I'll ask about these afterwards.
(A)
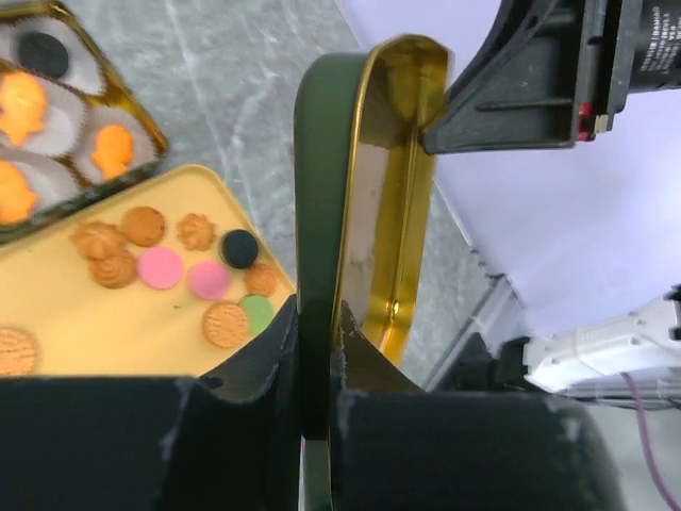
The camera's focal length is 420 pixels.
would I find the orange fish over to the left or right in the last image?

left

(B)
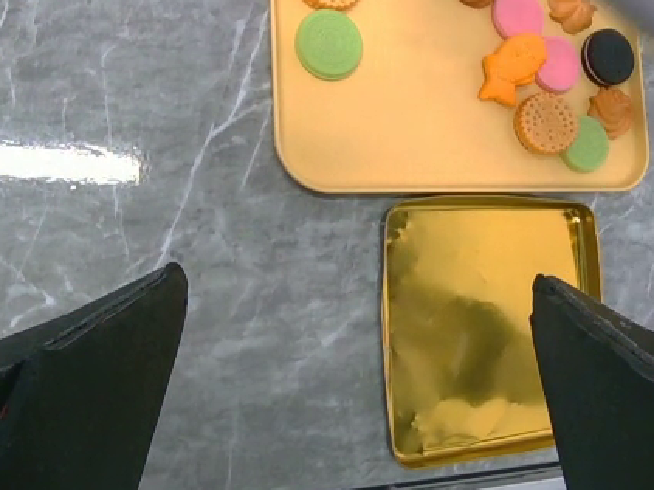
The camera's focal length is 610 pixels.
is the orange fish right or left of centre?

right

